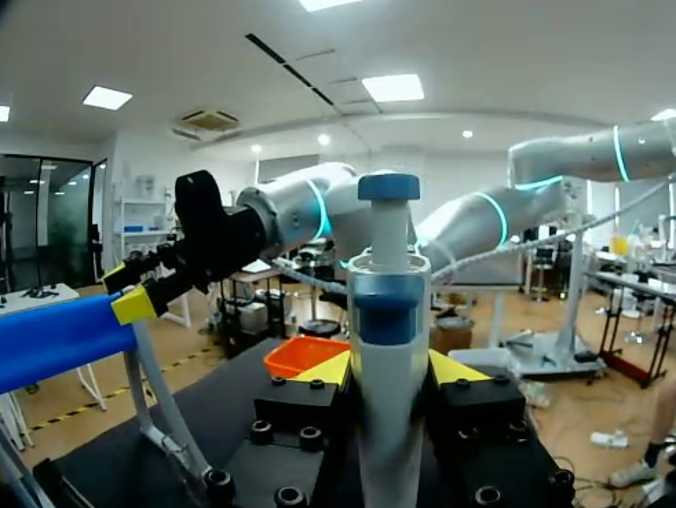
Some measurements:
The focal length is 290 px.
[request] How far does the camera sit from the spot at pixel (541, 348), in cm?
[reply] 184.6 cm.
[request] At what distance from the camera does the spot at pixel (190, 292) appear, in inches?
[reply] 167.4 in.
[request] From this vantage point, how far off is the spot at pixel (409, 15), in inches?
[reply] 60.8 in.
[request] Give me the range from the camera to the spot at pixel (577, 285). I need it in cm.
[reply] 172.0 cm.
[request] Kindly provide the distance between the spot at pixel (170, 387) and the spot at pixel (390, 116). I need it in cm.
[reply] 382.7 cm.
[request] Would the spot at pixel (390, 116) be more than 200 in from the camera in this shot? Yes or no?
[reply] No.
